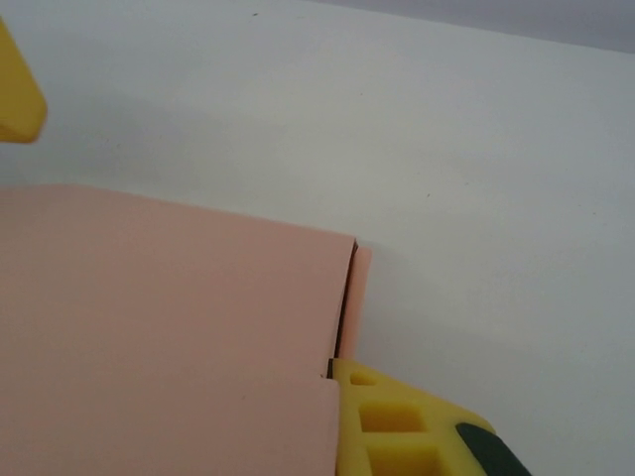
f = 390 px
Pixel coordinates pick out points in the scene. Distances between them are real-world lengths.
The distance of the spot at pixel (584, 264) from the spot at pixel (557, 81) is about 19.1 cm.
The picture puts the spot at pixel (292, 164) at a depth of 24.6 cm.
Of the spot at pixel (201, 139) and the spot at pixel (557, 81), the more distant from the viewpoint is the spot at pixel (557, 81).
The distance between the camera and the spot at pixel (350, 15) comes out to 38.5 cm.
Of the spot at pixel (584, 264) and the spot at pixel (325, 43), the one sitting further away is the spot at pixel (325, 43).
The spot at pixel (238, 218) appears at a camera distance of 20.7 cm.
